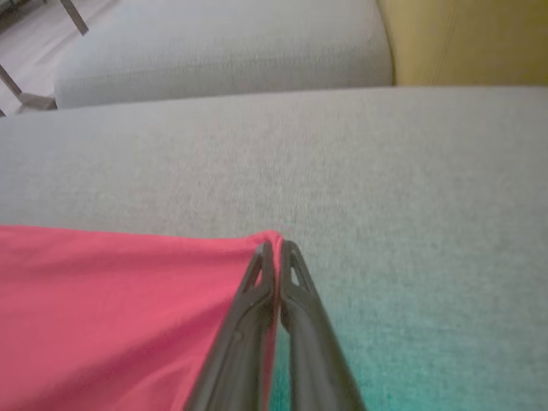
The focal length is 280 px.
What's the z-distance of the spot at (175, 69) from the camera? (Unit: centimeters) No need to be exact. Answer in JSON.
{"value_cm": 42}
Give a pixel on the red fabric, and its distance along the optical axis in centimeters. Answer in JSON.
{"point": [80, 313], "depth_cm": 13}
In this image, is the spot at (9, 186) over 30 cm away from the camera? Answer in JSON.
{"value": false}
